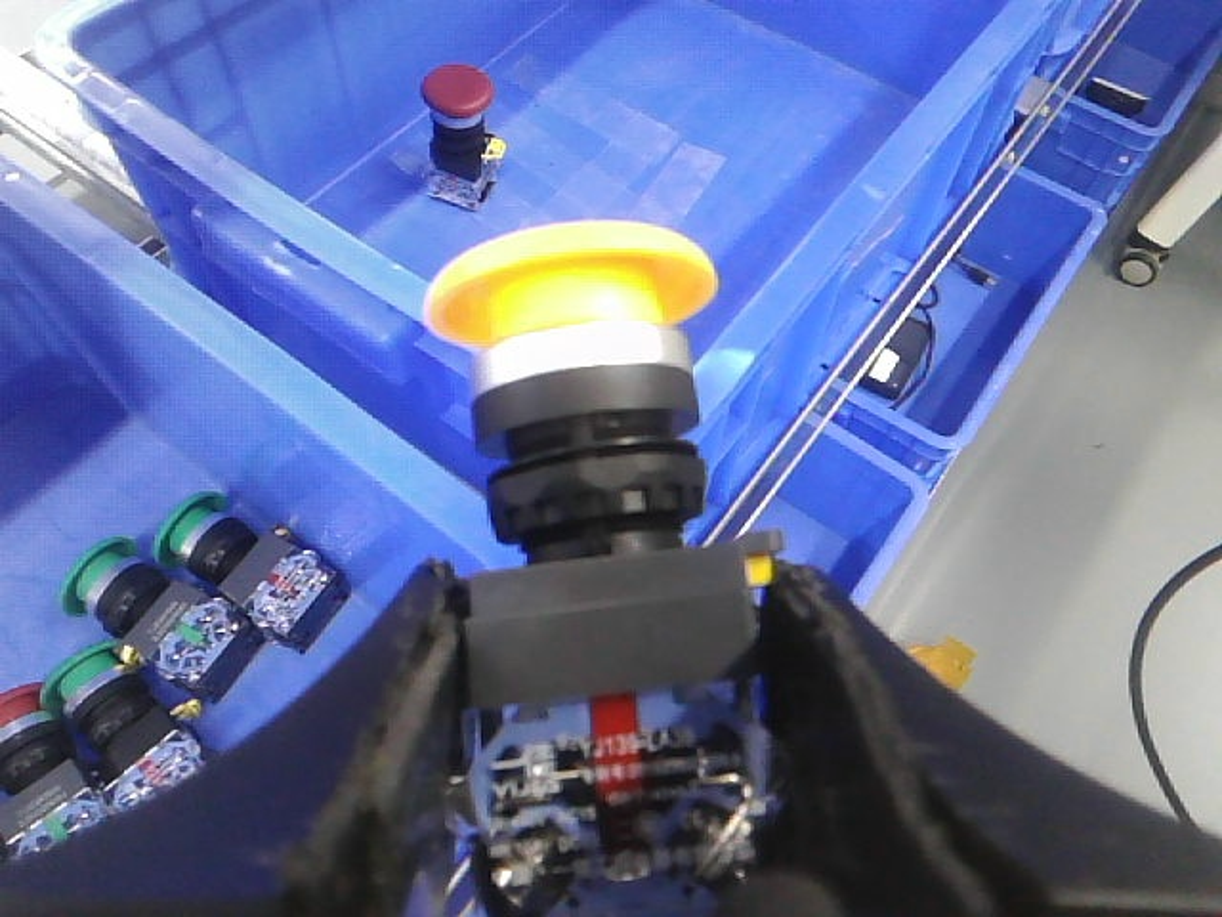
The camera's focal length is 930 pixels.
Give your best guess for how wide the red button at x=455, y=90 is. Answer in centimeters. about 4.2 cm
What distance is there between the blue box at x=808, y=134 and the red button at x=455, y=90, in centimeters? about 23.0 cm
